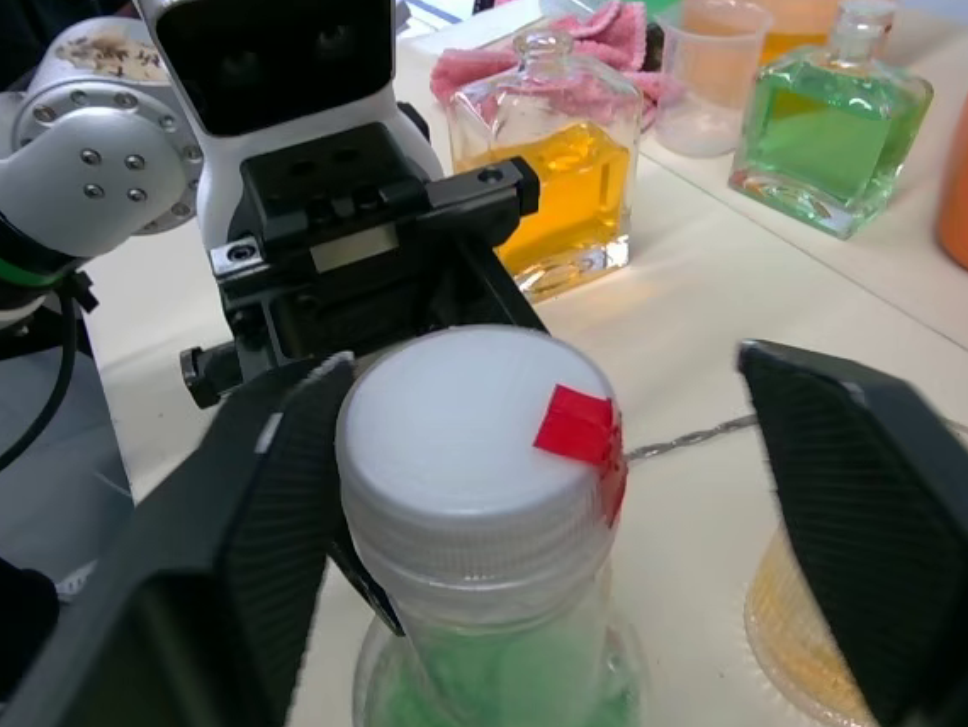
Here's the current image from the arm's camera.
Would you mind estimating how wide the white cap @ (478, 527) is? Answer in a sentence. Measured across, the white cap @ (478, 527) comes to 33 mm.
How far away from the viewer does the white cap @ (478, 527) sit? Answer in a sentence. The image puts the white cap @ (478, 527) at a depth of 78 mm.
